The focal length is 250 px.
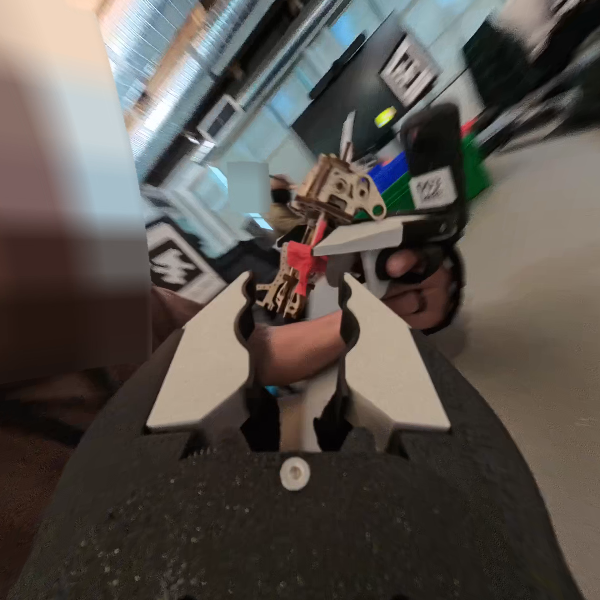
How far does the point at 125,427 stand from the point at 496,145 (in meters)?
0.880

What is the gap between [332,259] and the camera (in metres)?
0.224

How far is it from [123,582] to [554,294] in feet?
1.072

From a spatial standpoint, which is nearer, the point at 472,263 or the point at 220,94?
the point at 472,263

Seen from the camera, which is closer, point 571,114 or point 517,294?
point 517,294

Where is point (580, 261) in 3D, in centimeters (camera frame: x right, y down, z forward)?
(26.5, -3.6, 23.7)

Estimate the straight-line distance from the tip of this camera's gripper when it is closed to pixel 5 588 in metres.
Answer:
0.315

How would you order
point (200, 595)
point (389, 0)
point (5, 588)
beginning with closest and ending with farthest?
1. point (200, 595)
2. point (5, 588)
3. point (389, 0)

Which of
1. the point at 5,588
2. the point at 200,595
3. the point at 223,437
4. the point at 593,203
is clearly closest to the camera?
the point at 200,595

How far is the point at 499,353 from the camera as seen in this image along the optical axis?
22.5 cm

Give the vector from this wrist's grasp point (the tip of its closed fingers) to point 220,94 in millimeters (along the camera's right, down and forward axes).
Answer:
(-1285, -3300, 3903)

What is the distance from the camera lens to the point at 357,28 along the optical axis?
4.108 metres

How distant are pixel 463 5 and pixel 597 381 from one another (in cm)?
640.2

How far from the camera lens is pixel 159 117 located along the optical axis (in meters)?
2.900

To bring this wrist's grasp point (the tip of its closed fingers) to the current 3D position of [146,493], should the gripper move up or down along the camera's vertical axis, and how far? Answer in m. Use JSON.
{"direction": "down", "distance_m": 0.051}

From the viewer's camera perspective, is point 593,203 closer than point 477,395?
No

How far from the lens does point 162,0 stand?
2038 mm

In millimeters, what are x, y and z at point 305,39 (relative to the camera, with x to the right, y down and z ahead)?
(81, -3853, 3728)

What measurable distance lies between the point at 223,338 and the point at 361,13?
241.99 inches

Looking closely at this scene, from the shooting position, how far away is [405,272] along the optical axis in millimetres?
188

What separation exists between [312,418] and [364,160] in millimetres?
2188

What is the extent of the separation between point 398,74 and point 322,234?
2.032 meters

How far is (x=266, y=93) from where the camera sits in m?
4.119

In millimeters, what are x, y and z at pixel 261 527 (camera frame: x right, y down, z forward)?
(-7, 39, 43)

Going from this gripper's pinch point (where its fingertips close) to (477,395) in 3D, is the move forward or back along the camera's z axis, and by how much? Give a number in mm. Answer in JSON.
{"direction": "back", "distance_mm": 84}

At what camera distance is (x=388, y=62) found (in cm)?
154.6

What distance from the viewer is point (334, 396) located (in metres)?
0.334
